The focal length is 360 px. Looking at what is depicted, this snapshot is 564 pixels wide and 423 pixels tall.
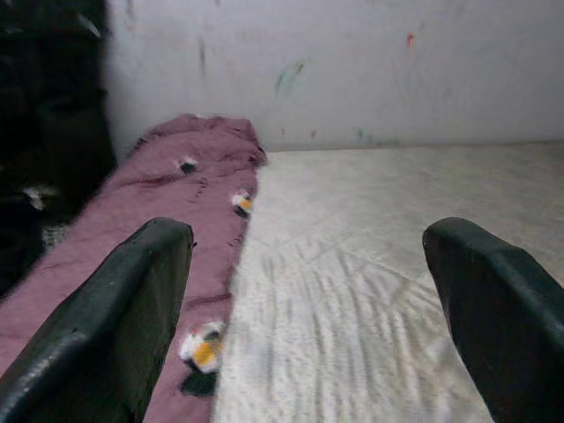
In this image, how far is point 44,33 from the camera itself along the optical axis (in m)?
0.90

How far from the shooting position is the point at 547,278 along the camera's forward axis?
0.221 feet

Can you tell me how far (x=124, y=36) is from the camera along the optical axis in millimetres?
1198

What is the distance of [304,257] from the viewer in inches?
30.36

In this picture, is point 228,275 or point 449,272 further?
point 228,275

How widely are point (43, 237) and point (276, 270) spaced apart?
2.635 feet

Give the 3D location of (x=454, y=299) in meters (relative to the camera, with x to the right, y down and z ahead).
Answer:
(0.042, 0.022, 0.089)

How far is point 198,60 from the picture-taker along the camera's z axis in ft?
4.04

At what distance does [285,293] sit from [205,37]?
0.94 metres

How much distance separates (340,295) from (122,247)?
0.63 metres

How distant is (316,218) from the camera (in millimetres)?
909

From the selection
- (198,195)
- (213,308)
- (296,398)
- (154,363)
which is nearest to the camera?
(154,363)

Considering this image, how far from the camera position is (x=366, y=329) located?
59.6cm

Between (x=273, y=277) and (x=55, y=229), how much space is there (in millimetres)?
781

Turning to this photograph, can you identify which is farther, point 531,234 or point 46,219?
point 46,219

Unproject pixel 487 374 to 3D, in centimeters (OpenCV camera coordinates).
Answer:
(4.3, 3.5, 7.6)

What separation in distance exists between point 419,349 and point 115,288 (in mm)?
585

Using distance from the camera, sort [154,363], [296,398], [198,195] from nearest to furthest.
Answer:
[154,363] → [296,398] → [198,195]

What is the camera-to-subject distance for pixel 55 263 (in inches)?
30.72

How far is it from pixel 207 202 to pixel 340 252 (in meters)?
0.39

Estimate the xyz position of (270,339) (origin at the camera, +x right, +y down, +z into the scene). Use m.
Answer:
(-0.023, 0.213, 0.584)

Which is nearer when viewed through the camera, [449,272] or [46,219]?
[449,272]

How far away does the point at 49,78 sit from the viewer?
92.7cm
